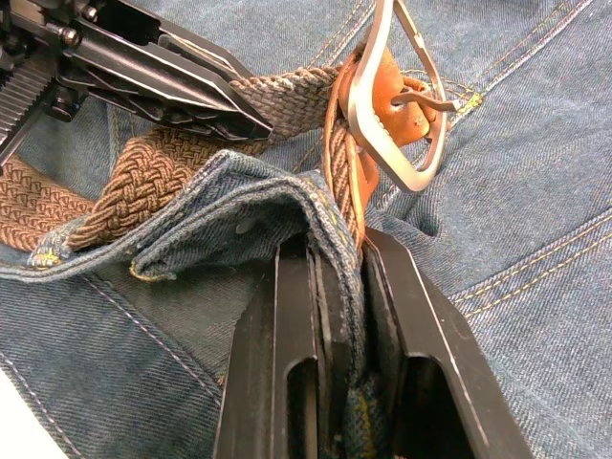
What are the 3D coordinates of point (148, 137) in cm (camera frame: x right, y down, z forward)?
(-6.0, -3.5, 14.1)

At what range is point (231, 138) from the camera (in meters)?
0.147

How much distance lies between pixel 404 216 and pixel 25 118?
0.463 feet

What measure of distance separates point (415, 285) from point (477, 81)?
16.3 cm

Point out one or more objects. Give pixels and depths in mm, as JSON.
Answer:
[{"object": "buckle", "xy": [400, 100], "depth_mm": 108}]

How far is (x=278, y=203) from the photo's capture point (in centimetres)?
8.3

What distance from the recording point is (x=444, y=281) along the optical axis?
126mm

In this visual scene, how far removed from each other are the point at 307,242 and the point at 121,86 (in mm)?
99

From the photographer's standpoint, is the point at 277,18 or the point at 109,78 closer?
the point at 109,78

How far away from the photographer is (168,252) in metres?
0.097

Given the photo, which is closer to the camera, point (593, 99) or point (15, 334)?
point (15, 334)

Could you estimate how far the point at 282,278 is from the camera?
6.7cm

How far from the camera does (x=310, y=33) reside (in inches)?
8.48

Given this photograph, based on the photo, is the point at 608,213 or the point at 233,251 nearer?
the point at 233,251

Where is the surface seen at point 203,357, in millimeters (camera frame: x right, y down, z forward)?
(-32, 40, 116)

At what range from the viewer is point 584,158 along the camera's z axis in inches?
6.12

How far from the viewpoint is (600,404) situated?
0.105m

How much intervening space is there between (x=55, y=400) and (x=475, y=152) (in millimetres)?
181
